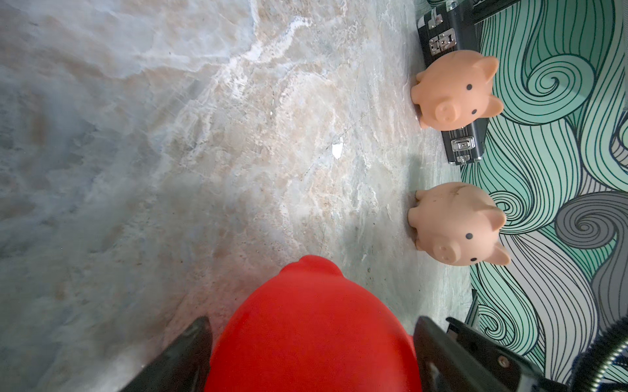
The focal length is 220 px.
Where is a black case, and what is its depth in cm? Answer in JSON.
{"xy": [445, 26], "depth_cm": 38.8}
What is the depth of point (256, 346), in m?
0.081
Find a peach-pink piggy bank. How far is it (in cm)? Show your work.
Position in the image: (452, 93)
Edge pixels: (446, 54), (470, 123)
Apparent span = √((470 − 446)² + (123 − 54)²) = 73 px
Physical span ≈ 10.6 cm
Distance = focal length × physical span ÷ apparent span = 220 × 10.6 ÷ 73 = 31.9 cm
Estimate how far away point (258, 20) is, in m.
0.159
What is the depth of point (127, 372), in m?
0.098
